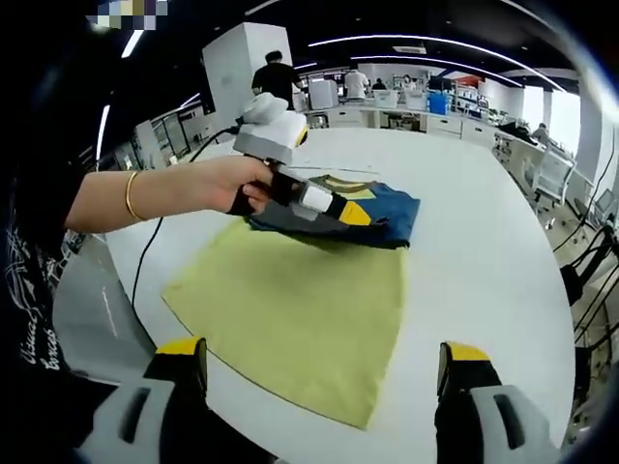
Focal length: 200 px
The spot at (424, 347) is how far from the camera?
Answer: Approximately 0.176 meters.
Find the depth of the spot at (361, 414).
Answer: Approximately 0.138 meters.
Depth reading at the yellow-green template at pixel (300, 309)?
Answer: Approximately 0.237 meters.
